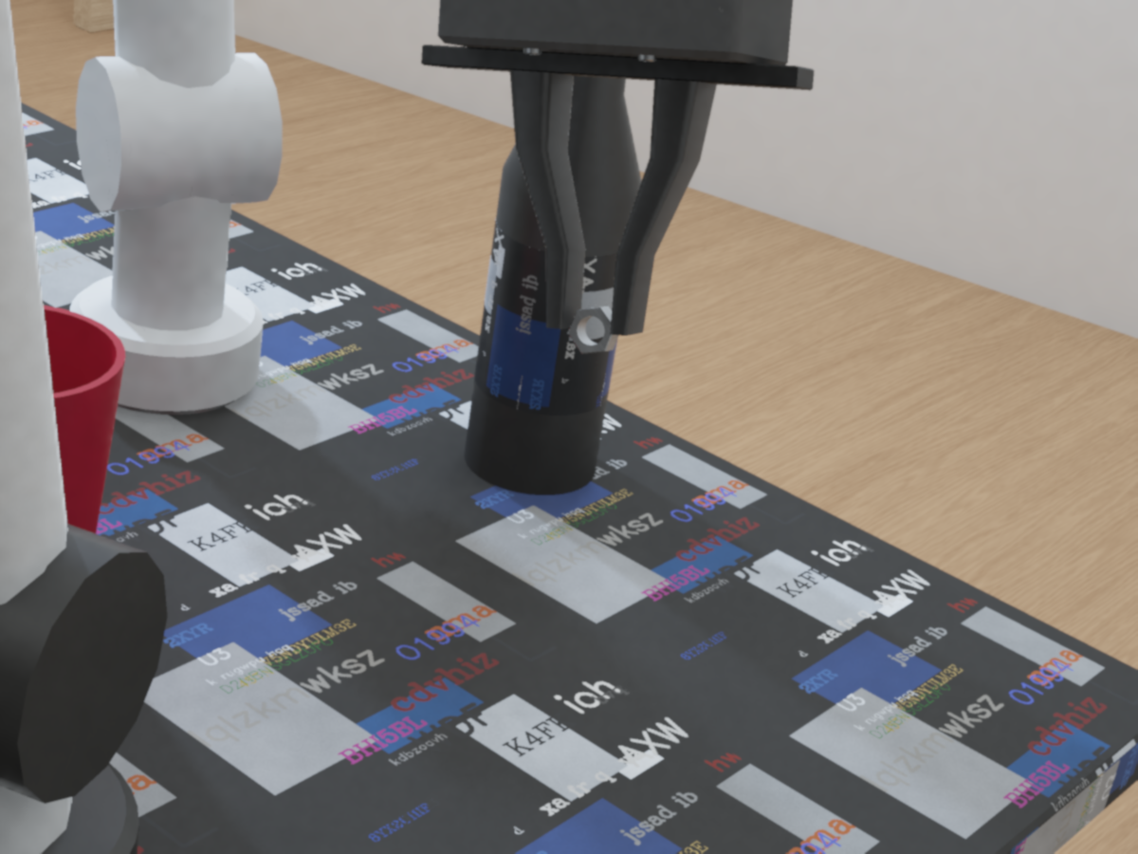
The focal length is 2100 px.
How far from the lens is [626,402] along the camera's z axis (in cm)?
310.0

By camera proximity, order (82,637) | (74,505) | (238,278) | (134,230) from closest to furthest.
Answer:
(82,637) → (74,505) → (134,230) → (238,278)

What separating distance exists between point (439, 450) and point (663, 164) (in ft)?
1.24

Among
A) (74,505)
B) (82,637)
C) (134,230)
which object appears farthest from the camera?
(134,230)

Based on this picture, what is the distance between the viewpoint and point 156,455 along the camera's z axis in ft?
2.98

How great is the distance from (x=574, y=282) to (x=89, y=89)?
37.5cm

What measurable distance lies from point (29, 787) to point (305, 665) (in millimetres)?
216

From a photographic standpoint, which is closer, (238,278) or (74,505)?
(74,505)

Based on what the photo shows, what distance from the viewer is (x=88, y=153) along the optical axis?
3.014 ft

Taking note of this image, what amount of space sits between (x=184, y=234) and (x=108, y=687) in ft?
1.17

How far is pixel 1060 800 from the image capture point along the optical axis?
778mm

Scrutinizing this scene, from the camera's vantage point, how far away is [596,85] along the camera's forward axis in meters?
0.85

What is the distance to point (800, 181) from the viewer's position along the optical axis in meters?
3.82

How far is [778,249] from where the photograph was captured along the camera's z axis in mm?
3725

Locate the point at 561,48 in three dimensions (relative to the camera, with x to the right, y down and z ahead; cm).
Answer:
(-0.2, -10.4, 57.9)

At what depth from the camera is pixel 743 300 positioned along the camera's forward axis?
349.9 centimetres

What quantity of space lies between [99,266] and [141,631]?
0.49 m

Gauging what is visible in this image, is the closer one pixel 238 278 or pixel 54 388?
pixel 54 388

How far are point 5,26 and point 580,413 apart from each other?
458mm

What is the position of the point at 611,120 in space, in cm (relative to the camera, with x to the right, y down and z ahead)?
(1.7, -12.6, 86.0)

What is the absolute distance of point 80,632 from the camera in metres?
0.58

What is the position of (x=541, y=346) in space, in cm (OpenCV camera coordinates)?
(-1.1, -3.4, 89.1)
